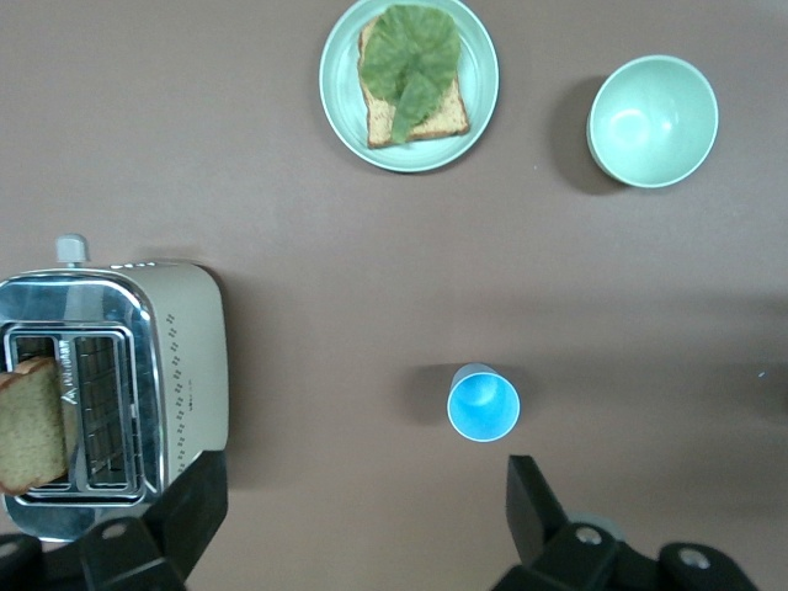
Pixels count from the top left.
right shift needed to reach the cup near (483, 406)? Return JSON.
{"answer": true}
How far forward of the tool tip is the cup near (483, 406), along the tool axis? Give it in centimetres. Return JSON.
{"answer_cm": 41.5}
